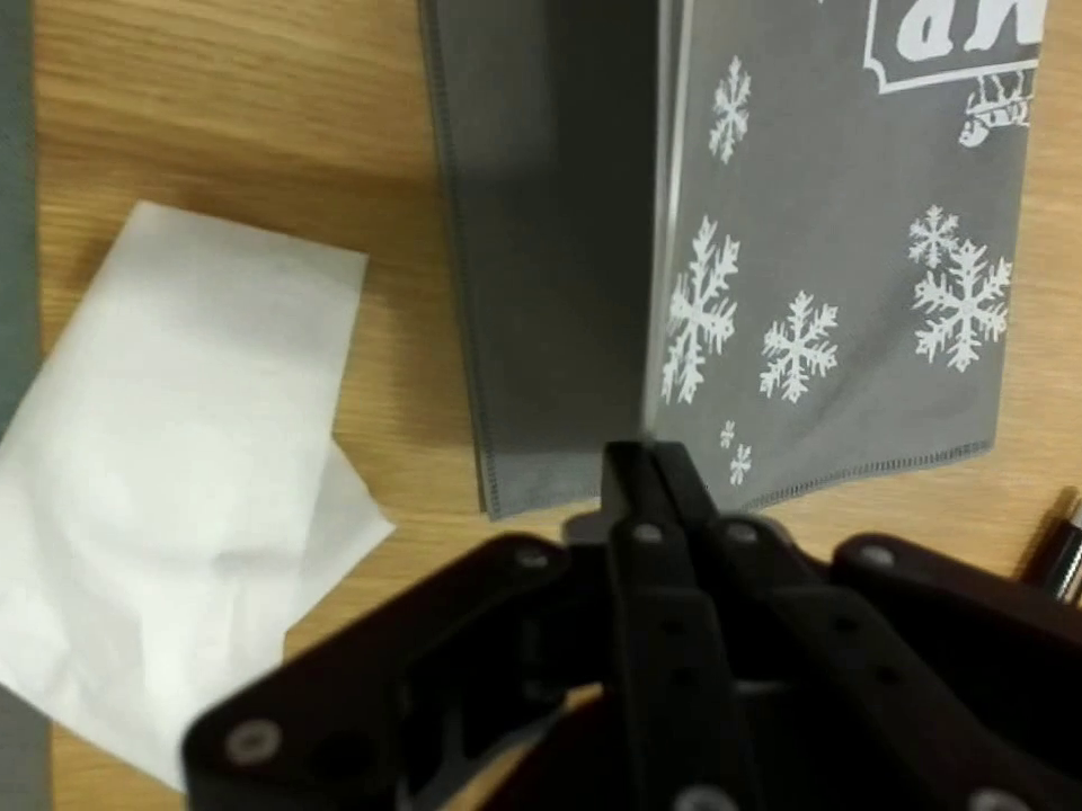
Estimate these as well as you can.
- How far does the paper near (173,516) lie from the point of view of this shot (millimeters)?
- about 246 mm
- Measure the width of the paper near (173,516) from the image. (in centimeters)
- about 10.5 cm
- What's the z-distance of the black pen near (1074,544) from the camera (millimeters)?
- about 306 mm
